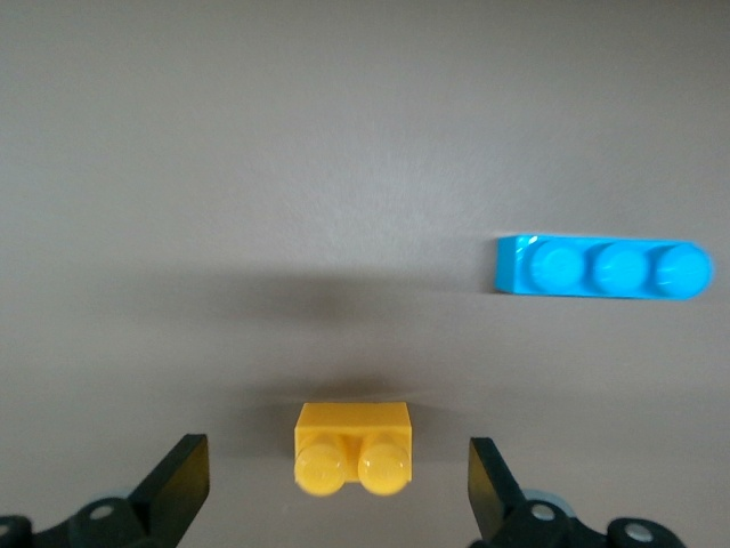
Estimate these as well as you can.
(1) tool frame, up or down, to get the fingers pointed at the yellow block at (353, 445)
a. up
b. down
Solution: b
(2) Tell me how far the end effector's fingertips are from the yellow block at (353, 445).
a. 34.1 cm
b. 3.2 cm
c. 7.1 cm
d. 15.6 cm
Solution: c
